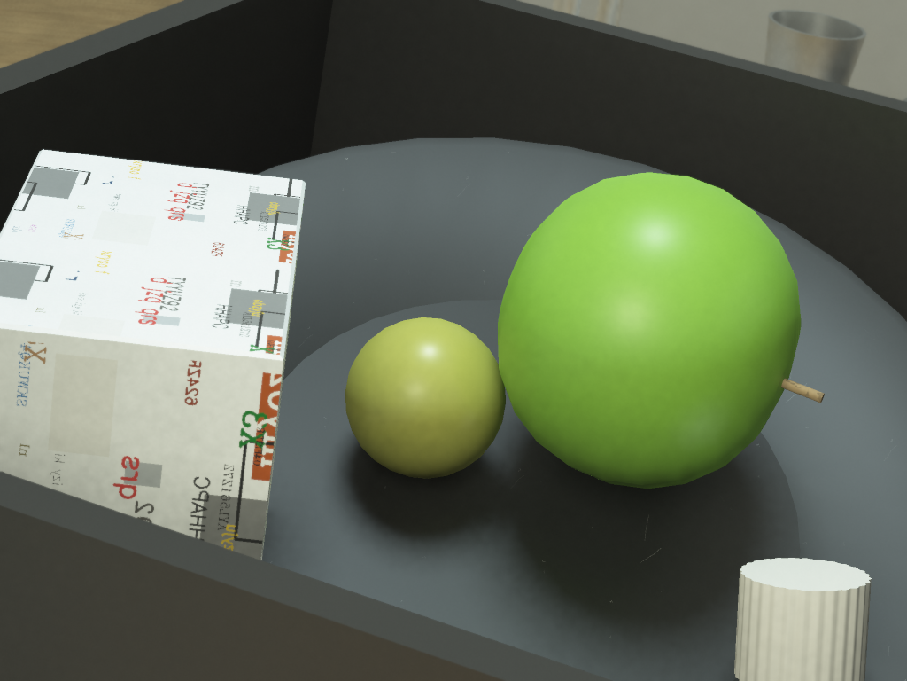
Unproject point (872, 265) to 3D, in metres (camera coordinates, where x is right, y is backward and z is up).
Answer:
(0.125, -0.777, 0.022)

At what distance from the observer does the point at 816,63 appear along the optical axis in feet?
6.71

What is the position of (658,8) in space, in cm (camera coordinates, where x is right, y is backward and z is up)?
(34.2, -435.1, 55.2)

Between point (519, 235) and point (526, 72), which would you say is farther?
point (526, 72)

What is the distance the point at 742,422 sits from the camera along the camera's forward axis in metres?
0.62

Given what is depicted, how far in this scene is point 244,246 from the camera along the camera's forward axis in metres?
0.56

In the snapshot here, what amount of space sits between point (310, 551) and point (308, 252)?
0.316 feet

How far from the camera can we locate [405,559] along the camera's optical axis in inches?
25.12

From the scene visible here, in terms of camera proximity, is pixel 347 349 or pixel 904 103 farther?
pixel 904 103

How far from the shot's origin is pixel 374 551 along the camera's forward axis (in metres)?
0.64

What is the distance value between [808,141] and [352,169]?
0.475ft

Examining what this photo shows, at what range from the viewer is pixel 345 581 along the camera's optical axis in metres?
0.63

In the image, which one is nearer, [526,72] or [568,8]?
[526,72]

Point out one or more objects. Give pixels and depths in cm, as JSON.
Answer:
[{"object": "ball", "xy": [425, 397], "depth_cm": 62.9}]

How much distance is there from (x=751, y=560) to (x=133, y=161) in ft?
0.60

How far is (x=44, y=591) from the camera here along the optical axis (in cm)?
43.9

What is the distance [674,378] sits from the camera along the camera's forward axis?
0.60m
